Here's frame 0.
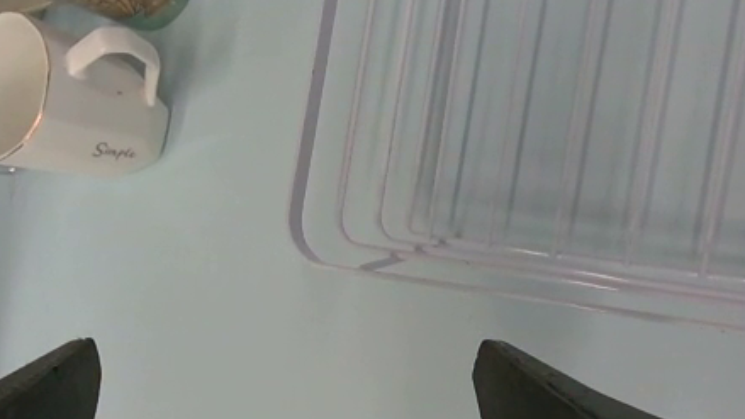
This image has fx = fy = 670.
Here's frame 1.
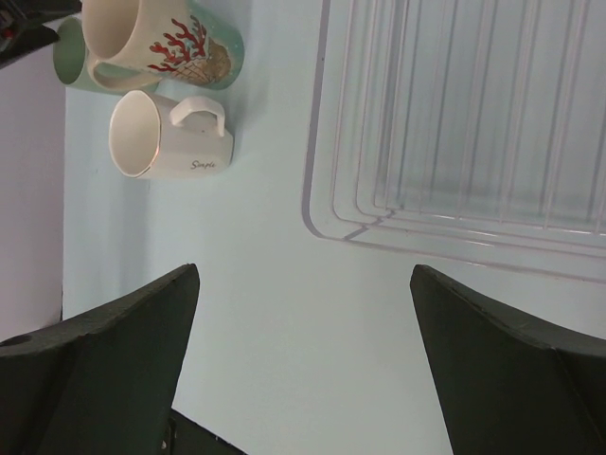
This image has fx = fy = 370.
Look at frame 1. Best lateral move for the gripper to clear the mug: right.
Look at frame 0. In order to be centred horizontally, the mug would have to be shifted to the right.
